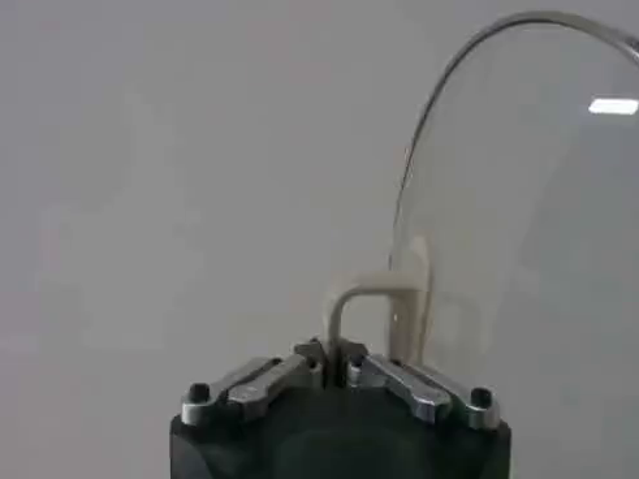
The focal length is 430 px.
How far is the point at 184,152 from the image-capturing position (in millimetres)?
642

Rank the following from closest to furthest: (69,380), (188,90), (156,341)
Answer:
(188,90), (156,341), (69,380)

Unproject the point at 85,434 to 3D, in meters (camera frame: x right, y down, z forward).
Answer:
(-0.456, 0.378, 0.815)

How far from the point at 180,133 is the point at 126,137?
0.095 m

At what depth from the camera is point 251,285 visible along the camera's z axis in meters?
0.663

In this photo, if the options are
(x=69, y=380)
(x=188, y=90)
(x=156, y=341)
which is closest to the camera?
(x=188, y=90)

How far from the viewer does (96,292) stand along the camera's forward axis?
0.728 m

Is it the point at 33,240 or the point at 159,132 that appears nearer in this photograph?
the point at 159,132

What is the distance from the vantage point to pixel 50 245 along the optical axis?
0.731m

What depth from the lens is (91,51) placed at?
0.634 meters

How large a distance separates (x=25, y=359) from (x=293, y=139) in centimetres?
68.5

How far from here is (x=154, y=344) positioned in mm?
722

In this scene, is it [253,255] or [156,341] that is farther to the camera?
[156,341]

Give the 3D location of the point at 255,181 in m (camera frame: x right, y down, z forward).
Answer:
(-0.093, -0.084, 0.623)

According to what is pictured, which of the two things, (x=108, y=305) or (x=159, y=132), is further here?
(x=108, y=305)

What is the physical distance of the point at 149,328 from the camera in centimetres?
71.9

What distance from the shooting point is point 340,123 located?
22.14 inches

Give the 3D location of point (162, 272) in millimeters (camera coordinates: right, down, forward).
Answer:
(-259, 54, 697)

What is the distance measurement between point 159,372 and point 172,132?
408 mm

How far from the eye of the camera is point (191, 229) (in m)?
0.668

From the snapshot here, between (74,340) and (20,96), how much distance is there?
16.82 inches

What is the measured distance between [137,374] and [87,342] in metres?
0.110

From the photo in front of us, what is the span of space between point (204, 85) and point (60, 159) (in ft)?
0.943
